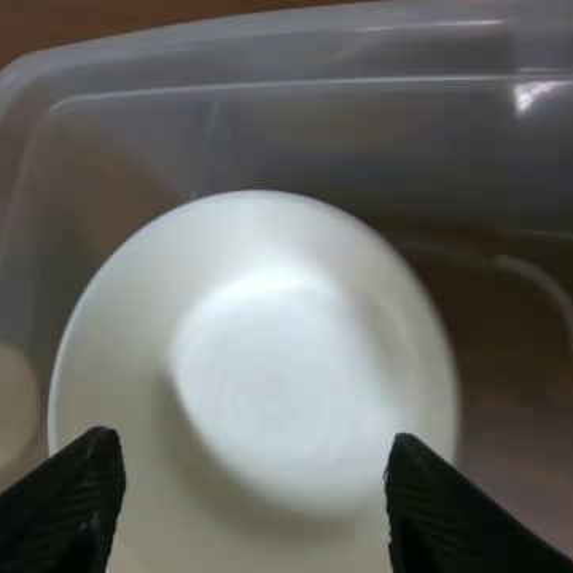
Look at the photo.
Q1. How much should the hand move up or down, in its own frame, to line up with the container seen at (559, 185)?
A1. up: 1.2 inches

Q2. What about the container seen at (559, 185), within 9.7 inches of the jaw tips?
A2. yes

